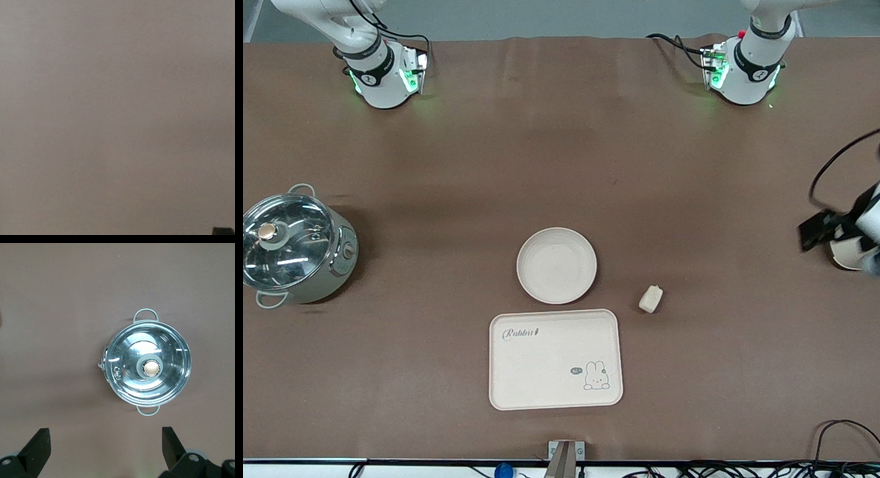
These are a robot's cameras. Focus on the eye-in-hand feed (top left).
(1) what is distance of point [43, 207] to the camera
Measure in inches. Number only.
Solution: 23.0
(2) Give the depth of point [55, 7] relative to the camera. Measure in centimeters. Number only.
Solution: 53.5
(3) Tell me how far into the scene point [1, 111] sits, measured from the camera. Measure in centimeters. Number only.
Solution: 56.0
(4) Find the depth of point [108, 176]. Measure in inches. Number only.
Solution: 22.6
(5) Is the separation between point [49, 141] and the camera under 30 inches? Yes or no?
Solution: Yes.
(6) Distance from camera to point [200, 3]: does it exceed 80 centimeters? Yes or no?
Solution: No.
